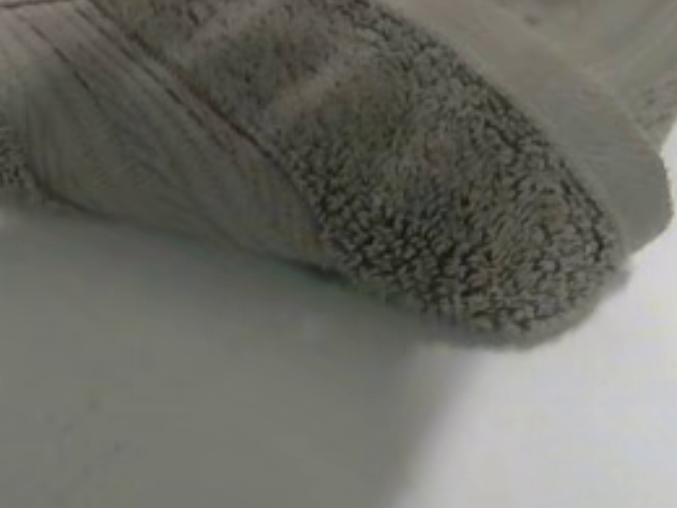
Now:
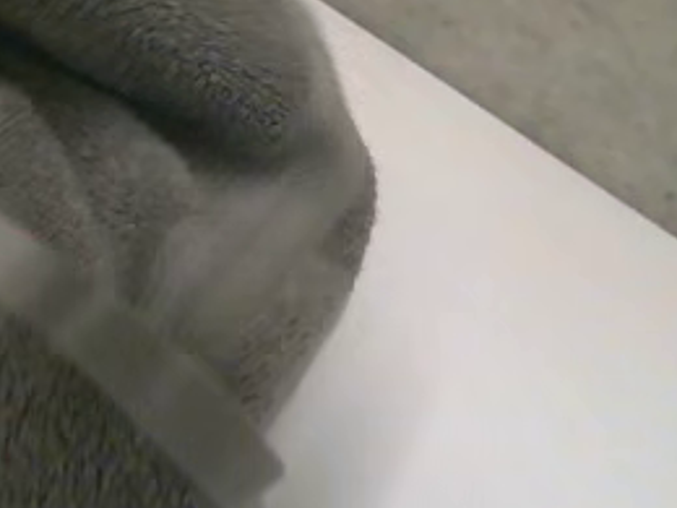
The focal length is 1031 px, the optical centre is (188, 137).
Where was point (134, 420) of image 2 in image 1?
[544, 134]
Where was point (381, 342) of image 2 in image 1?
out of view
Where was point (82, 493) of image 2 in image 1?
[499, 204]
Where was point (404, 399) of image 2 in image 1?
out of view
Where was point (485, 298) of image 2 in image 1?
out of view
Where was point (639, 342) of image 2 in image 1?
out of view
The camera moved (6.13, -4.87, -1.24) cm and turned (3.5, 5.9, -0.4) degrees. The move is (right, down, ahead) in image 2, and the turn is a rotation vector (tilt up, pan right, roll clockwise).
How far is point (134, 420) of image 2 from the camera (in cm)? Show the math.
Match in image 1: (544, 134)
Lens distortion: small
With the camera's turn undone = (544, 134) rotated by (-3.5, -5.9, 0.4) degrees = (429, 198)
Shift in x = 429 - 134 = 295 px
Pixels from centre = 429 - 188 = 241 px
Depth = (focal length · move right - pixels from centre · move ahead) / shift = (1031 · 6.13 - 241 · (-1.24)) / 295 = (6320.03 - (-298.84)) / 295 = 6618.87 / 295 = 22.4 cm
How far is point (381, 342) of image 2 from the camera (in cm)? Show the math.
Match in image 1: out of view, so can't triangulate
Estimated depth ≈ 36.3 cm
